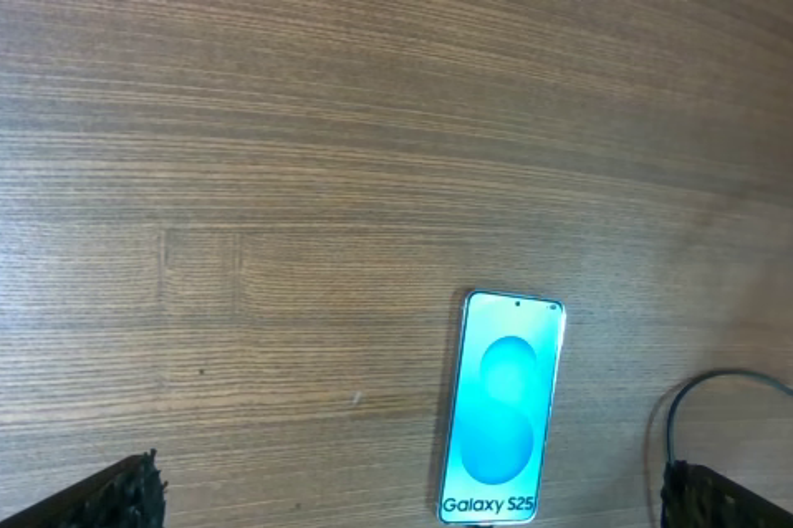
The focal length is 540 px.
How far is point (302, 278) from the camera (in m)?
0.298
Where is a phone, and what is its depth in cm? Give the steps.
Position in the image: (512, 323)
Endpoints: (486, 524), (517, 294)
Span in the image = sqrt((517 - 486)^2 + (524 - 294)^2) = 232 px
Physical span: about 14.6 cm
Distance from the camera = focal length * physical span / span in the image = 540 * 14.6 / 232 = 34.0 cm
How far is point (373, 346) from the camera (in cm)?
31.4
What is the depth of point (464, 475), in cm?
33.2
